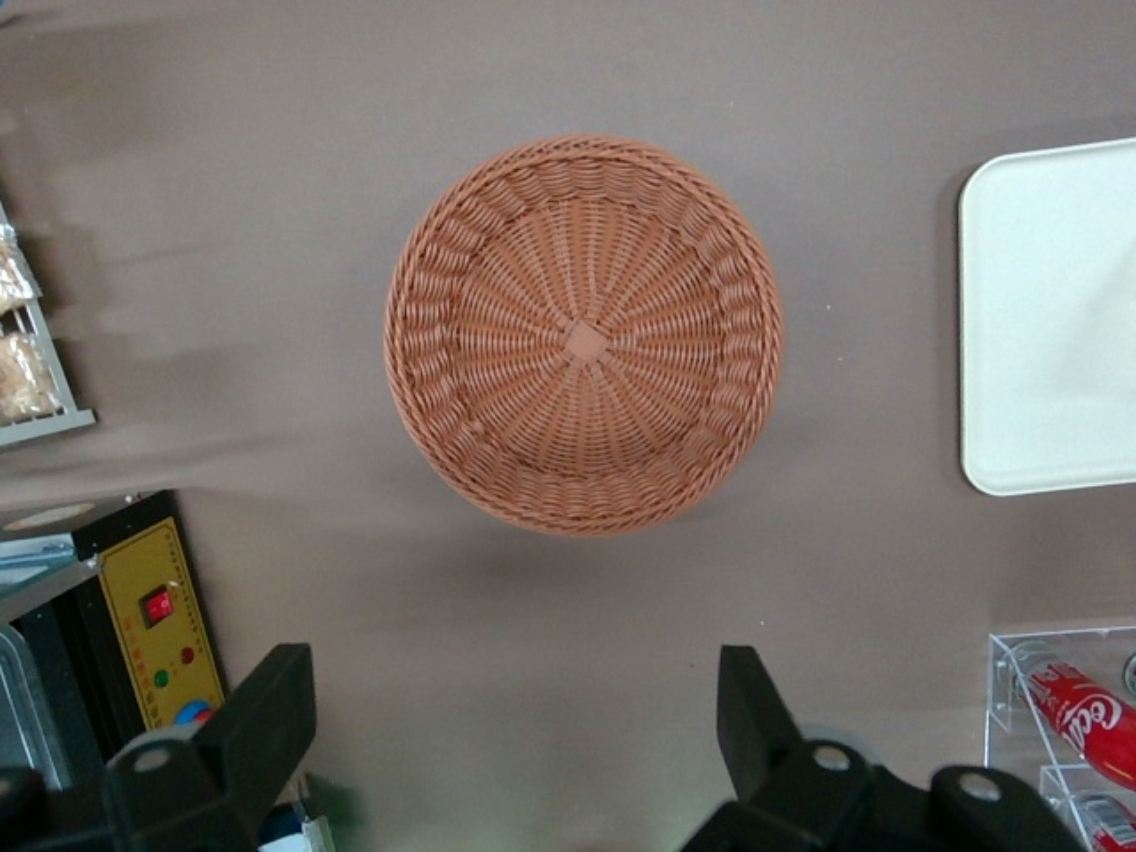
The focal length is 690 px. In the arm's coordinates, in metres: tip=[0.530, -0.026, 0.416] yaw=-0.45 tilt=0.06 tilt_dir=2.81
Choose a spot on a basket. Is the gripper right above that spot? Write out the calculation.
Basket: at (584, 336)
Spot straight below the gripper: (584, 413)
Error right in the image ~ 0.000 m
Error up in the image ~ 0.064 m
Image right, in the arm's axes = (cos(yaw), sin(yaw)) = (cos(-0.45), sin(-0.45)) = (0.900, -0.435)
Image up, in the arm's axes = (-sin(yaw), cos(yaw)) = (0.435, 0.900)
Move = error right * image right + error up * image up = 0.000 * (0.900, -0.435) + 0.064 * (0.435, 0.900) = (0.028, 0.058) m
Goal = tip + move = (0.530, -0.026) + (0.028, 0.058) = (0.558, 0.032) m
Distance to move = sqrt(0.028**2 + 0.058**2) = 0.064 m
Lined up (within 0.02 m)? 0.064 >= 0.02, so no
